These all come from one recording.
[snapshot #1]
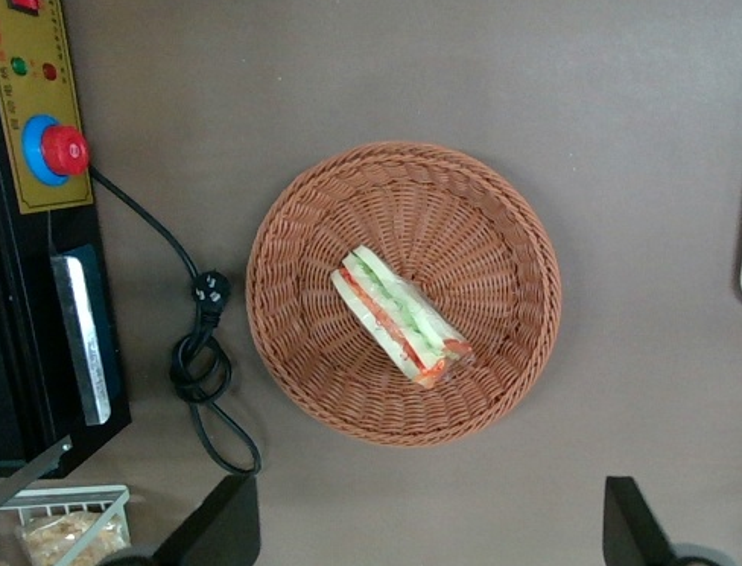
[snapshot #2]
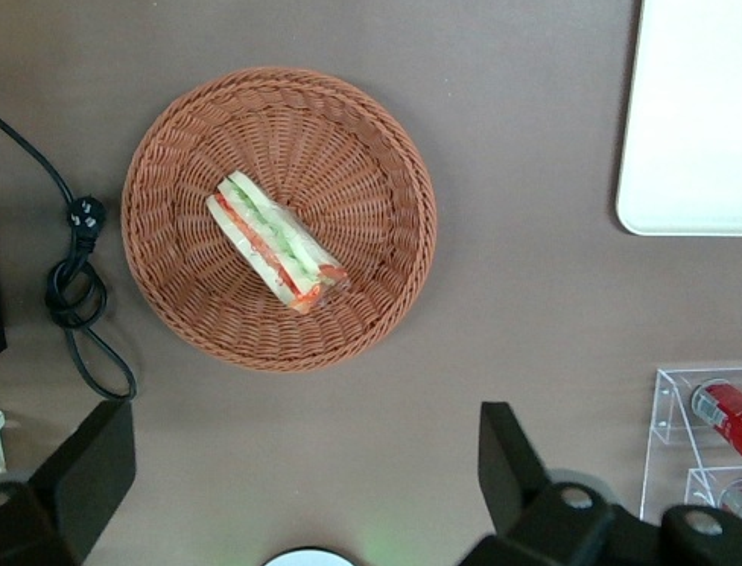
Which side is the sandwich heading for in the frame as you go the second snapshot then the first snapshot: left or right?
right
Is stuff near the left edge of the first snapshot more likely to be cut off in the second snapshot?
yes
